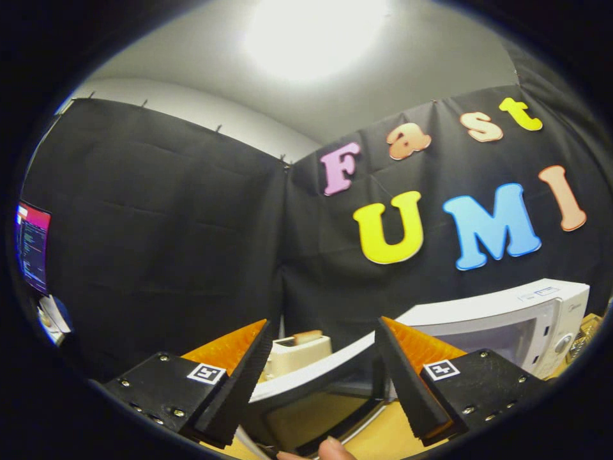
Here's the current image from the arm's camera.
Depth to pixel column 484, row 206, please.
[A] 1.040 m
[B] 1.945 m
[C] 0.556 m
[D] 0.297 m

[C]

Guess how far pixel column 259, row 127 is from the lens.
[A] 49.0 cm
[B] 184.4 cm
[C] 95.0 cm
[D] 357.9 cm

[B]

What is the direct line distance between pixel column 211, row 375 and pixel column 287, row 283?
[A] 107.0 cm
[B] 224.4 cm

[A]

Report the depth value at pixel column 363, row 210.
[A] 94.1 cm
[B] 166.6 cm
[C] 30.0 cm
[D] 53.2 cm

[A]

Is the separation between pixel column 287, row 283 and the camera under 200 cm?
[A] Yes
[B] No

[A]

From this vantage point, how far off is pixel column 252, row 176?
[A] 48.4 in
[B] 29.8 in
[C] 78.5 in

[A]

